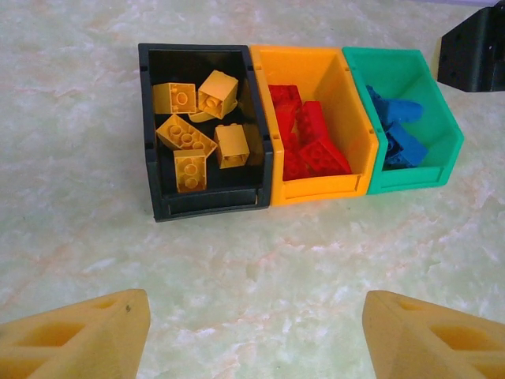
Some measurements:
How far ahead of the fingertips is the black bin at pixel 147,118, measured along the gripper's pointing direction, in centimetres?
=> 21.6
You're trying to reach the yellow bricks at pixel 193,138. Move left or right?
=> left
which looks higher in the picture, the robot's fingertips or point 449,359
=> the robot's fingertips
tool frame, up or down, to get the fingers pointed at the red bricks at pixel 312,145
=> down
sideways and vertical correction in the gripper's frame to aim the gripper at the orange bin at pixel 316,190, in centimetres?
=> right by 6.5; down by 9.8
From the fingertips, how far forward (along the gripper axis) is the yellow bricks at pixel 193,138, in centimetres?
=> 27.7
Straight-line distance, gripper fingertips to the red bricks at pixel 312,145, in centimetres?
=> 28.1
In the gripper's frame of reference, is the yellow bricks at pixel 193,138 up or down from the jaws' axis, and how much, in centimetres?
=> down by 5.3
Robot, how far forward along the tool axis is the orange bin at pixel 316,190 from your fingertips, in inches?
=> 9.2
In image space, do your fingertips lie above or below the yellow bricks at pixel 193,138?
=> below
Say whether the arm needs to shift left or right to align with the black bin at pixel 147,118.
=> left
